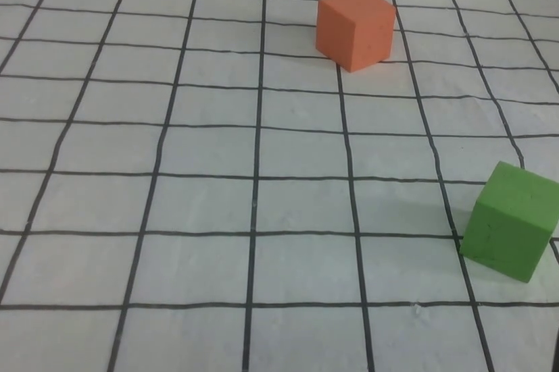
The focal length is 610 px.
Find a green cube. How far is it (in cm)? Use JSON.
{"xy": [522, 198], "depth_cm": 26.5}
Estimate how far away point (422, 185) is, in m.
0.316
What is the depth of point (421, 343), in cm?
24.6
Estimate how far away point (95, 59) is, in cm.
36.4
